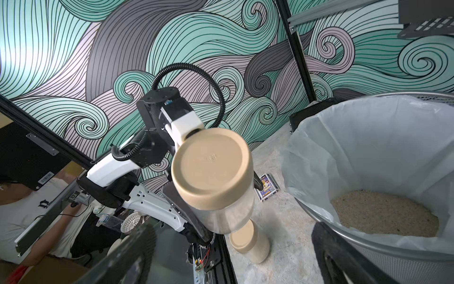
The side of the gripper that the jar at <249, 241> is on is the right.
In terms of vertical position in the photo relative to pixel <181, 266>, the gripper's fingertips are further up.
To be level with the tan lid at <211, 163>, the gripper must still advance 6.1 cm.
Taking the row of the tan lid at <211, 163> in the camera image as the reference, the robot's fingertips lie below it.
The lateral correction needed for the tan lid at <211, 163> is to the left.
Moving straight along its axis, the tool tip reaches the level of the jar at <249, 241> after 20.1 cm.
